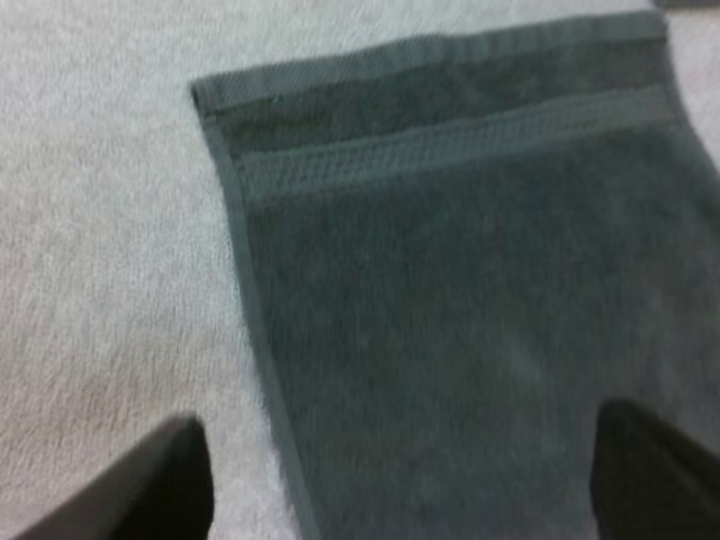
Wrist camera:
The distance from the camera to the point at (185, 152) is 0.32 metres.
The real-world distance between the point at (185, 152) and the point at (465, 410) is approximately 0.18 metres.
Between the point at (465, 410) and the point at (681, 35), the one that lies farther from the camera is the point at (681, 35).
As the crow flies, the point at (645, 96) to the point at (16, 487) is 0.37 metres.
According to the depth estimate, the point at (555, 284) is 0.35 metres from the camera.
